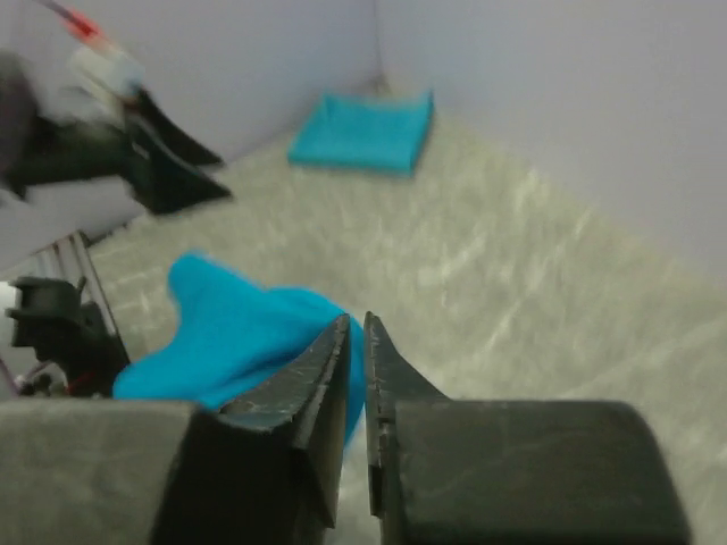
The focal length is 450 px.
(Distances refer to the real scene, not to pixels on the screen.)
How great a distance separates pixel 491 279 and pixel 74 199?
28.91 inches

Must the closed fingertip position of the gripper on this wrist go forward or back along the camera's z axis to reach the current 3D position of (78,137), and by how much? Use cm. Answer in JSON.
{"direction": "forward", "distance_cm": 27.2}

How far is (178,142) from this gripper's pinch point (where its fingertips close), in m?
0.46

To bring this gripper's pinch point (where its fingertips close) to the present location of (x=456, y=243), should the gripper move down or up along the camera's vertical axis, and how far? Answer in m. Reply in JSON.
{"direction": "up", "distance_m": 0.060}

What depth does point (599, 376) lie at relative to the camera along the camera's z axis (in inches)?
21.08

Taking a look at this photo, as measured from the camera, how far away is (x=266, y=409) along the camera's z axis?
0.08 meters

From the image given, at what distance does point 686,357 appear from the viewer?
53.3cm

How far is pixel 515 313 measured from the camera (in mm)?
602

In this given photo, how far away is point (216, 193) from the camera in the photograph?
47.4cm

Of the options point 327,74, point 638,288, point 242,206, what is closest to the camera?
point 638,288

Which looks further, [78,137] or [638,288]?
[638,288]

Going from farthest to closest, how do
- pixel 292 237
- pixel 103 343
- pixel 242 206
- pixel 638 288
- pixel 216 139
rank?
pixel 216 139, pixel 242 206, pixel 292 237, pixel 103 343, pixel 638 288

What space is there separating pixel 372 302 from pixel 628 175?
404 millimetres

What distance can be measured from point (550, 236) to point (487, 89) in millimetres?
285

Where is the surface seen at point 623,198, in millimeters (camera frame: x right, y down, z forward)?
(368, -106, 651)

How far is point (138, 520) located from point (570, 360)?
0.59m

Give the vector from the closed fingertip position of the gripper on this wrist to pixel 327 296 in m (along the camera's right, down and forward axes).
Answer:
(-0.061, 0.021, 0.516)

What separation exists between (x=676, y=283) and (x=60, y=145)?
0.74 metres

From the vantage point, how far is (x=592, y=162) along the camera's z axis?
663 mm

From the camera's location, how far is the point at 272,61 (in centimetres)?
85.4

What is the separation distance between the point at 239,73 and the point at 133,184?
474 mm

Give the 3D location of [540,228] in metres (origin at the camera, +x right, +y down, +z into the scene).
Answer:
(0.256, -0.063, 0.682)

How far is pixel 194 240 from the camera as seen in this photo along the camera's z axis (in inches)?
30.75

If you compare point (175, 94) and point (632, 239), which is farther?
point (175, 94)

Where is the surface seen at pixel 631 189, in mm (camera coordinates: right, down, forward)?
(369, -116, 632)

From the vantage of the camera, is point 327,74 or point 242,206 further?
point 327,74

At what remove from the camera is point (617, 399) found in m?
0.52
